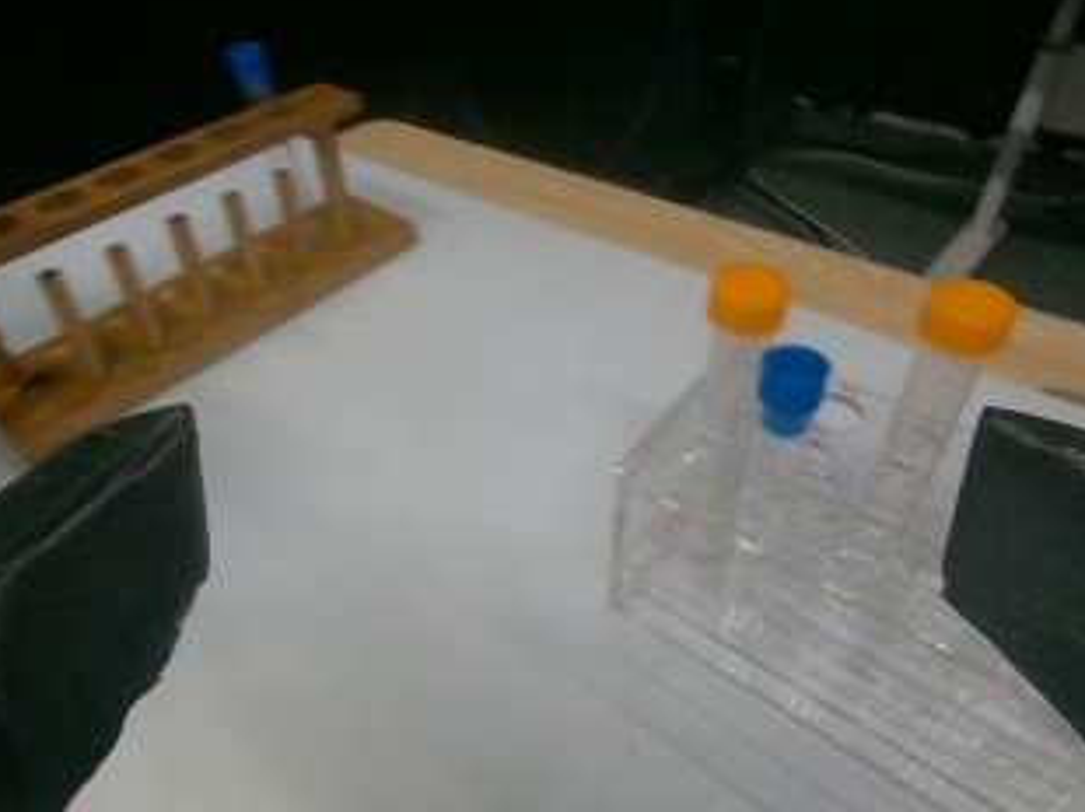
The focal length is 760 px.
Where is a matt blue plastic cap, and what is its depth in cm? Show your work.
Pixel: (792, 365)
Opposite edges: (794, 344), (794, 435)
Span in pixels = 435 − 344 = 91 px
Actual span ≈ 2.3 cm
Distance = focal length × actual span / span in pixels = 760 × 2.3 / 91 = 19.2 cm
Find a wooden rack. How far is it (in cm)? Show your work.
Pixel: (50, 390)
Opposite edges: (109, 166), (197, 369)
Span in pixels = √((197 − 109)² + (369 − 166)²) = 221 px
Actual span ≈ 10.4 cm
Distance = focal length × actual span / span in pixels = 760 × 10.4 / 221 = 35.8 cm
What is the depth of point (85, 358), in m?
0.35
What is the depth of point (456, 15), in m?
1.52
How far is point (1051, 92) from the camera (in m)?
1.36
